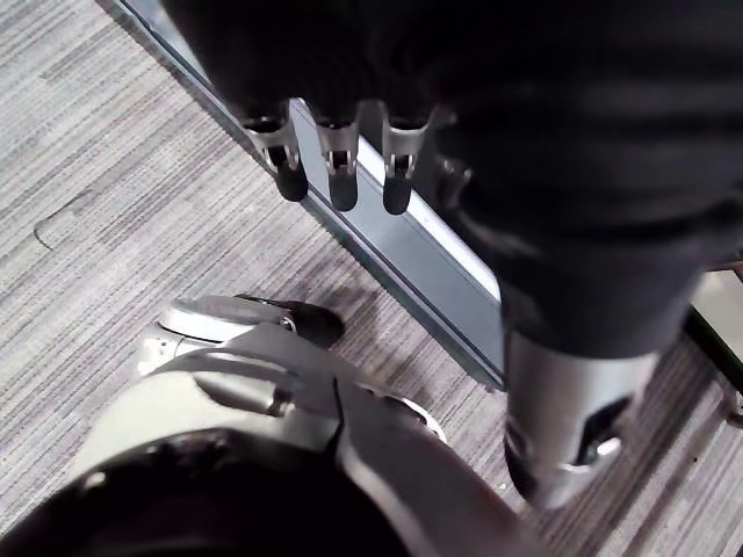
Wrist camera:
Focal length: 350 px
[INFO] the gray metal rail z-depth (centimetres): 46.2
